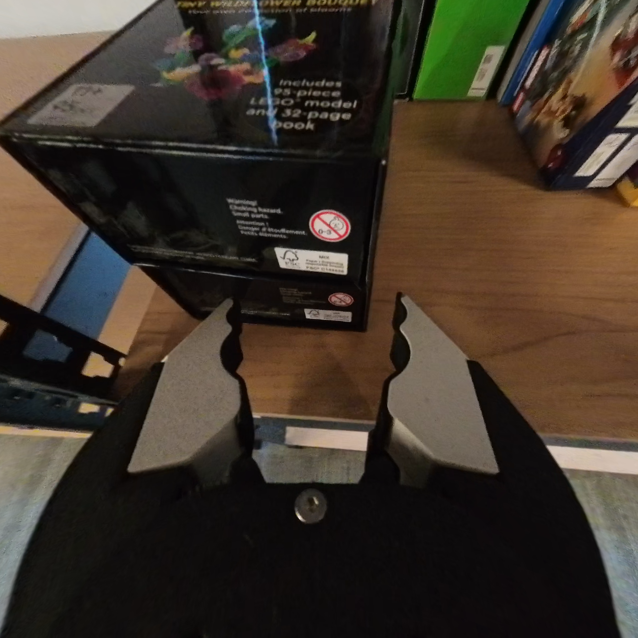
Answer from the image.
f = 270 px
<question>Is the wooden shelf @ 466,275 at a shallower depth than the spot at 168,401?
[a] Yes
[b] No</question>
<answer>b</answer>
<question>Say the depth of the spot at 491,126.
[a] 14.8 inches
[b] 21.6 inches
[c] 10.1 inches
[d] 6.9 inches</question>
<answer>c</answer>
<question>Give the depth of the spot at 50,315 relative to the camera.
[a] 8.1 inches
[b] 3.8 inches
[c] 2.6 inches
[d] 5.6 inches</question>
<answer>a</answer>
